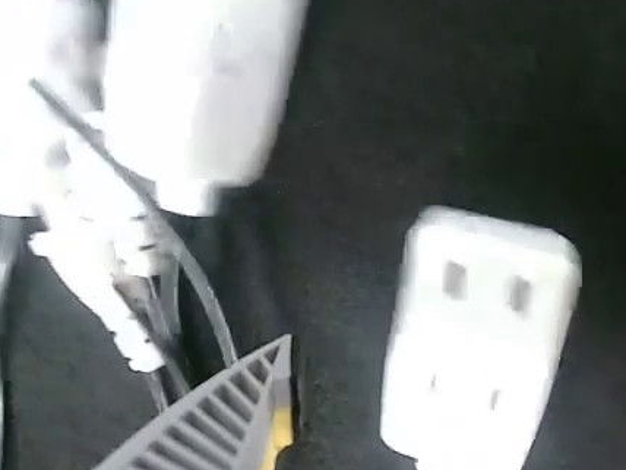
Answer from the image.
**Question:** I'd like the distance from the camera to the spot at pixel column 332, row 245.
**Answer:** 16.7 cm

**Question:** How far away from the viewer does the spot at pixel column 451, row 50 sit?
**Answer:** 14.8 cm

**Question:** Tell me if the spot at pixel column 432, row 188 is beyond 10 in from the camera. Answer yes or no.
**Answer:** No

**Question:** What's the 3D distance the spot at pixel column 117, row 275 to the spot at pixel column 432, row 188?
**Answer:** 8.3 cm

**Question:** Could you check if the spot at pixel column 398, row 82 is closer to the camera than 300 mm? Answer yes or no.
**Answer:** Yes

